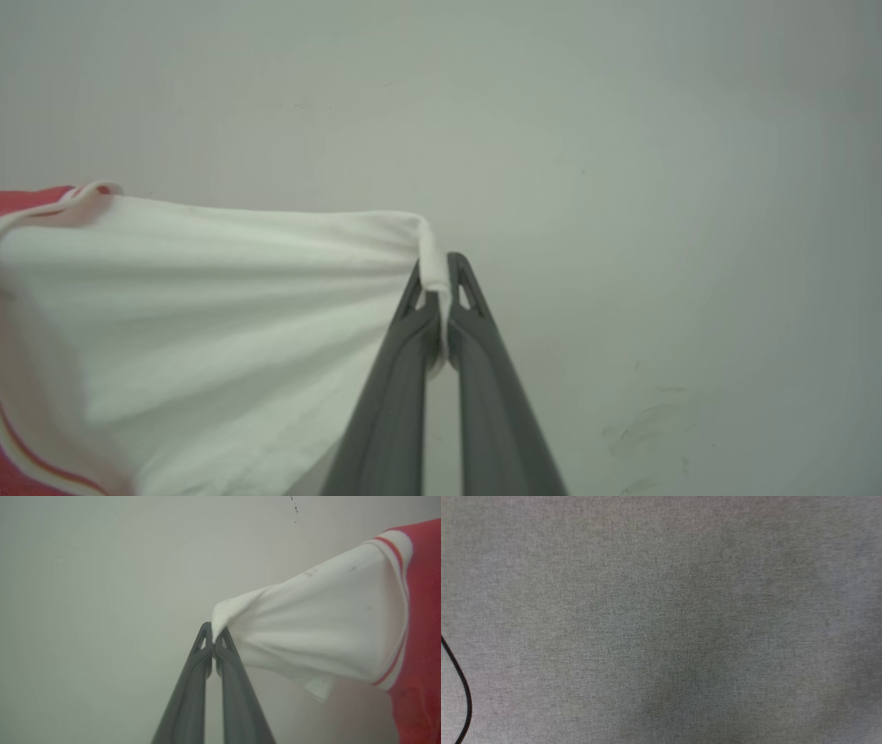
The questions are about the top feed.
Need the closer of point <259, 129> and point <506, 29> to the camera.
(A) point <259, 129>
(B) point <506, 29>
A

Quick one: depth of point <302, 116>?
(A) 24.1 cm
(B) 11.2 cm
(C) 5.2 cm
A

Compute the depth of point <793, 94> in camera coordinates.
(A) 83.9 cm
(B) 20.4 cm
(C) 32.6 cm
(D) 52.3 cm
C

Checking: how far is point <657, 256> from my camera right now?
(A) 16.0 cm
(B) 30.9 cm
B

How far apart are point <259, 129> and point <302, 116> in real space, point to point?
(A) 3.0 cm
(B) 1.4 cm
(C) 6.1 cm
A

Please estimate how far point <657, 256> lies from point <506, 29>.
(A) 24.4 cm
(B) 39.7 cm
A

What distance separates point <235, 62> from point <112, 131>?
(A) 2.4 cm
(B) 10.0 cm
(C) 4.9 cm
B

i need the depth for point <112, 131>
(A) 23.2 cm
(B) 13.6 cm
A

